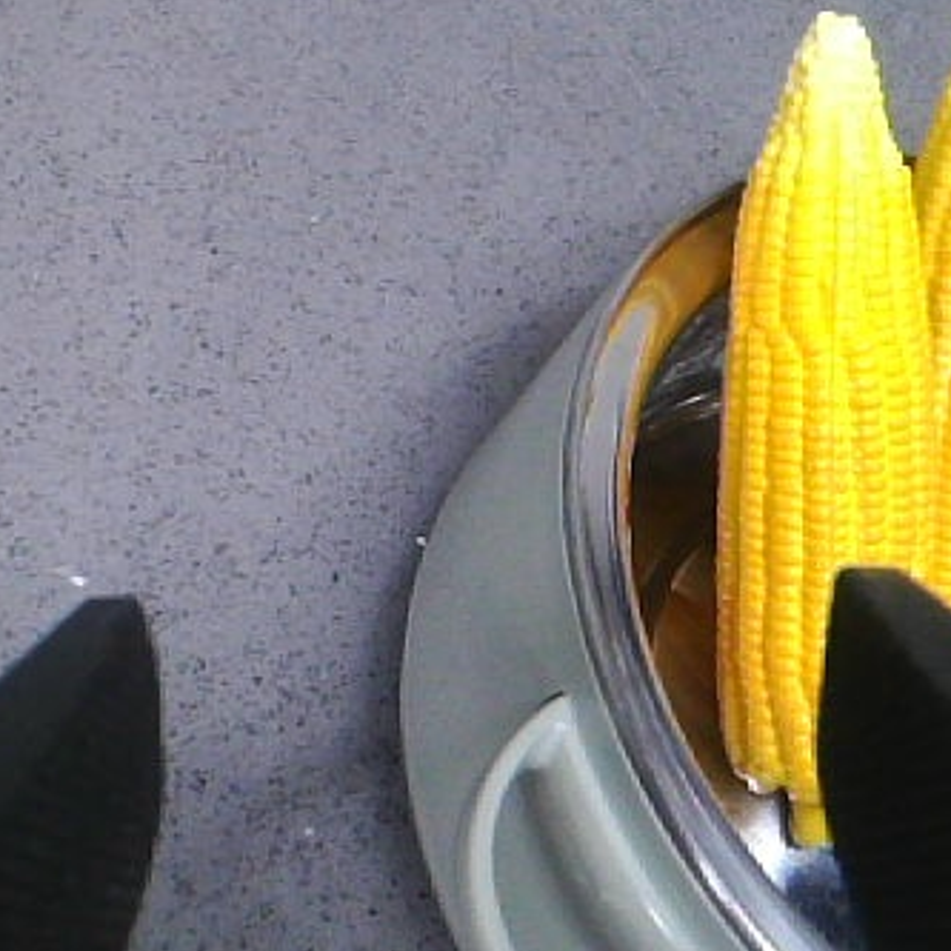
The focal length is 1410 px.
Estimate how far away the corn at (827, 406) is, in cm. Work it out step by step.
Actual size ≈ 19.3 cm
Edge pixels: (809, 844), (844, 19)
Size in the image = √((844 - 809)² + (844 - 19)²) = 826 px
Depth = focal length × actual size / size in the image = 1410 × 19.3 / 826 = 32.9 cm
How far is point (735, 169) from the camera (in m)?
0.561
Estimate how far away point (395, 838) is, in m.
0.367
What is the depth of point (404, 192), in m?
0.494
